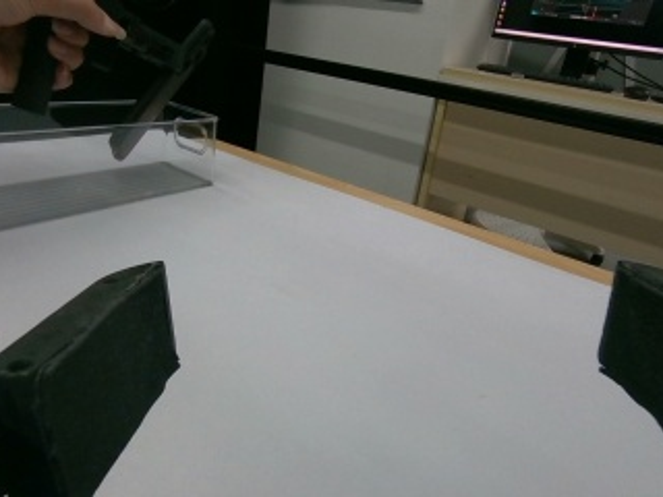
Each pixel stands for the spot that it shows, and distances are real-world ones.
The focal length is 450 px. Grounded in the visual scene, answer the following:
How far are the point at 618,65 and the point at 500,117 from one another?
789 millimetres

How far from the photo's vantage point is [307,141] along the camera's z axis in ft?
5.897

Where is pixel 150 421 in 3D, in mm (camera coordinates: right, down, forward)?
(-82, 78, 206)

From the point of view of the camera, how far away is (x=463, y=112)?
1449 mm

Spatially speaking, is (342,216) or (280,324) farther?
(342,216)

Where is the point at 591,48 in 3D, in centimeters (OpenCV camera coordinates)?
(90.4, -69.5, 152.2)

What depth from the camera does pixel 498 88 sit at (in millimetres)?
1335

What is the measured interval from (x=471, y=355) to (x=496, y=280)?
119 mm

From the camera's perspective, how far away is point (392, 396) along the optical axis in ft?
0.785

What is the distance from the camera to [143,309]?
80 millimetres

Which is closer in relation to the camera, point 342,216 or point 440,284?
point 440,284

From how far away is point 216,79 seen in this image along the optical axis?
140.9 cm

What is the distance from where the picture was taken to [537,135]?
1.340 metres

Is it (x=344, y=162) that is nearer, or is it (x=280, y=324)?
(x=280, y=324)

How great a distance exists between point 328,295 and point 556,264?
28.5 centimetres

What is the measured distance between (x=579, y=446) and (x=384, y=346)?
4.53 inches

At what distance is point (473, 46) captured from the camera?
1582 mm
